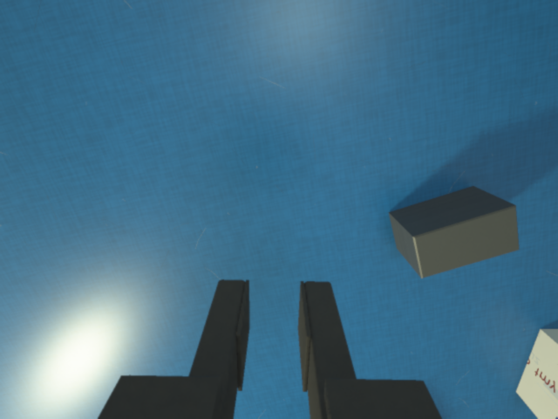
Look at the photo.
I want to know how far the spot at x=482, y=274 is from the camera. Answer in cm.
21.3
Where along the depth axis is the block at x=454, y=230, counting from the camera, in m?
0.161
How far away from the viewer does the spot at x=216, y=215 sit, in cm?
19.3
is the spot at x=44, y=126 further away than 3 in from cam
Yes.
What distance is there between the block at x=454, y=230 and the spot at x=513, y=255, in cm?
8.3
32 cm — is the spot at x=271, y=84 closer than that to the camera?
Yes.
